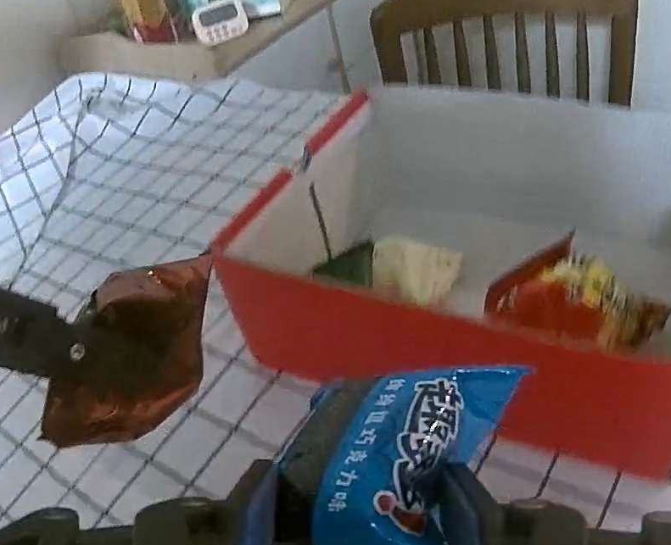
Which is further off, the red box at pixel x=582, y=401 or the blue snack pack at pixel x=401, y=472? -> red box
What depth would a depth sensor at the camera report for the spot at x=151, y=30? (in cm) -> 86.1
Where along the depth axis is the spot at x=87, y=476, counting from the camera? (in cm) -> 39.1
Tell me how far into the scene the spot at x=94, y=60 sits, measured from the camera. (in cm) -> 89.8
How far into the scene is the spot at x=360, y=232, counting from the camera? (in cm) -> 51.9
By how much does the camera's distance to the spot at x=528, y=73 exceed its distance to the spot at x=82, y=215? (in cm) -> 39.2
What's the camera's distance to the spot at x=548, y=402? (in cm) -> 29.9
